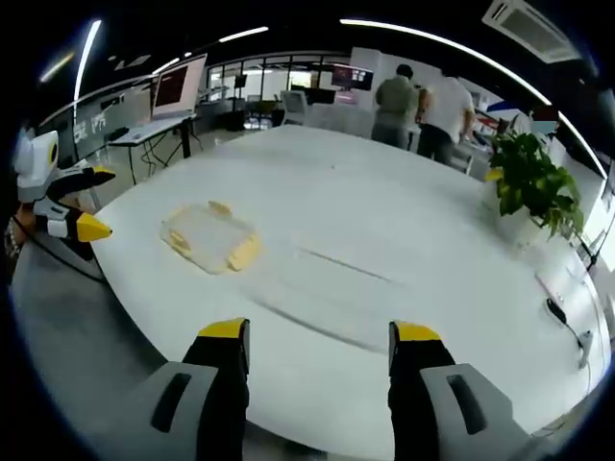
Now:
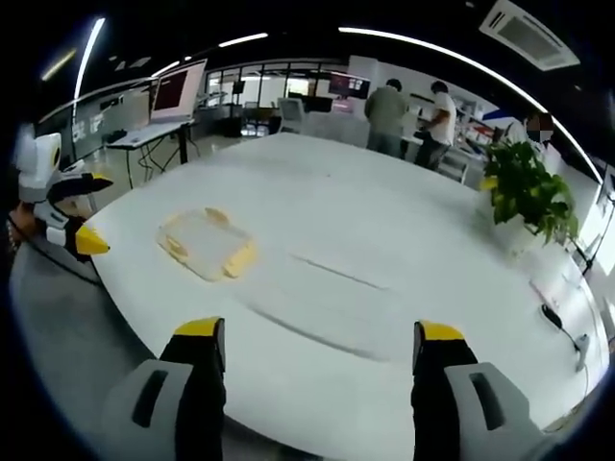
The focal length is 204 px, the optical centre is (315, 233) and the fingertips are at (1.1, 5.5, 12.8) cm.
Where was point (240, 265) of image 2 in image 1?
[244, 258]
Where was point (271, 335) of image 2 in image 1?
[276, 328]
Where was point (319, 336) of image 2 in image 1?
[325, 329]
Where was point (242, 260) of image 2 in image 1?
[246, 253]
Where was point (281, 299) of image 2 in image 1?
[286, 291]
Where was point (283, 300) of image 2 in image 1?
[288, 292]
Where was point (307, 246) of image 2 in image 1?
[312, 237]
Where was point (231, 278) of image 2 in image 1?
[234, 270]
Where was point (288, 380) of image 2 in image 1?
[294, 374]
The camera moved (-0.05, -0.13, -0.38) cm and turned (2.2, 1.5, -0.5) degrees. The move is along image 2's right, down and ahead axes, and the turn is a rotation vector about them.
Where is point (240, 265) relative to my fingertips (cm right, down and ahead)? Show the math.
In image 1: (244, 258)
Lens distortion: small
With the camera's turn undone = (244, 258) rotated by (-2.2, -1.5, 0.5) degrees = (237, 266)
Parallax in x = 237 - 240 = -3 px, too small to triangulate
Estimated depth: about 27.3 cm
Right of the camera: about -10.6 cm
Down from the camera: about 4.5 cm
From the fingertips = (right, down, depth) - fingertips = (-10.6, 4.5, 27.3) - (1.1, 5.5, 12.8) = (-11.7, -1.0, 14.5) cm
Between the fingers? no
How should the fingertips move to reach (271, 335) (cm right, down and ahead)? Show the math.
In image 1: (276, 328)
Lens distortion: too large to triangulate
Estimated depth: about 20.3 cm
Right of the camera: about -4.9 cm
Down from the camera: about 11.3 cm
From the fingertips = (right, down, depth) - fingertips = (-4.9, 11.3, 20.3) - (1.1, 5.5, 12.8) = (-6.0, 5.8, 7.5) cm
Between the fingers? no
